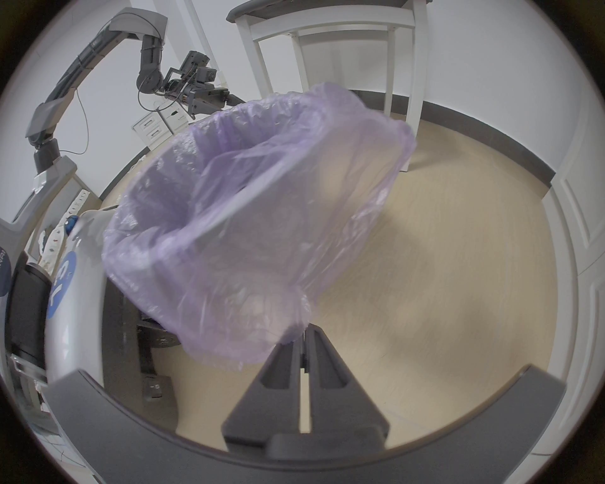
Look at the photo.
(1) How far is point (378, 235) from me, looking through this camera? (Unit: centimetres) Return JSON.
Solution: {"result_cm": 30.3}
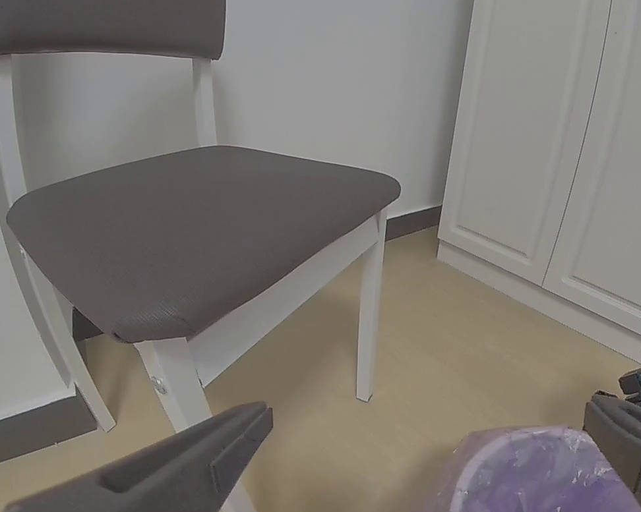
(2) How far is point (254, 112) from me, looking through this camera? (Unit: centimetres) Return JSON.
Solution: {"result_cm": 81.6}
